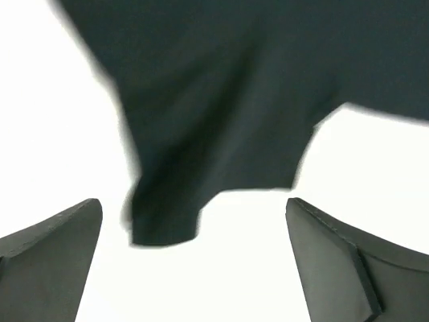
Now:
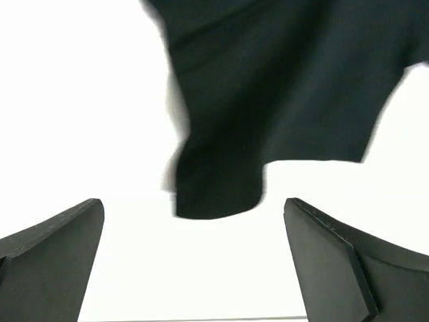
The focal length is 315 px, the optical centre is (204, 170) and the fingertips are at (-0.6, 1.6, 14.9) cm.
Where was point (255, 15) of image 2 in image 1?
[193, 74]
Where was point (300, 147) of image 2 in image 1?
[239, 180]
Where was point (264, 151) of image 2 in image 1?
[205, 188]
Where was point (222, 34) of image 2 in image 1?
[167, 90]
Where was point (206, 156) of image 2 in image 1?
[157, 192]
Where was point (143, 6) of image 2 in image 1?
[97, 67]
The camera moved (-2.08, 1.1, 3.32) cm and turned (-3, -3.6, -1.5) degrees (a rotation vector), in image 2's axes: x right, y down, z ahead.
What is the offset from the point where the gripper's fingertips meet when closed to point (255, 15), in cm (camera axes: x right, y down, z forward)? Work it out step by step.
Same point in image 1: (193, 74)
Lens distortion: small
Corrected for the turn = (193, 74) rotated by (3, 3.6, 1.5) degrees = (216, 56)
Disparity in y = 56 − 15 = 41 px
Pixels from centre = 56 − 170 = -114 px
Depth = (focal length × move down − pixels from centre × move ahead) ÷ disparity = (315 × 1.1 − (-114) × 3.32) ÷ 41 = (346.5 − (-378.48)) ÷ 41 = 724.98 ÷ 41 = 17.7 cm
Right of the camera = (x − centre x) × depth ÷ focal length = (255 − 204) × 17.7 ÷ 315 = 2.9 cm
Down from the camera = (y − centre y) × depth ÷ focal length = (15 − 170) × 17.7 ÷ 315 = -8.7 cm
From the fingertips = (right, down, depth) − fingertips = (2.9, -8.7, 17.7) − (-0.6, 1.6, 14.9) = (3.5, -10.3, 2.8) cm
Would the fingertips close on that exact spot? no
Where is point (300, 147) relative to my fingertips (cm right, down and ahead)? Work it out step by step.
Same point in image 1: (239, 180)
Lens distortion: small
Corrected for the turn = (239, 180) rotated by (3, 3.6, 1.5) degrees = (259, 165)
Disparity in x = 259 − 300 = -41 px
Pixels from centre = 259 − 204 = 55 px
Depth = (focal length × move right − pixels from centre × move ahead) ÷ disparity = (315 × (-2.08) − 55 × 3.32) ÷ (-41) = (-655.2 − 182.6) ÷ (-41) = -837.8 ÷ (-41) = 20.4 cm
Right of the camera = (x − centre x) × depth ÷ focal length = (300 − 204) × 20.4 ÷ 315 = 6.2 cm
Down from the camera = (y − centre y) × depth ÷ focal length = (147 − 170) × 20.4 ÷ 315 = -1.5 cm
From the fingertips = (right, down, depth) − fingertips = (6.2, -1.5, 20.4) − (-0.6, 1.6, 14.9) = (6.8, -3.1, 5.5) cm
Would the fingertips close on that exact spot? no
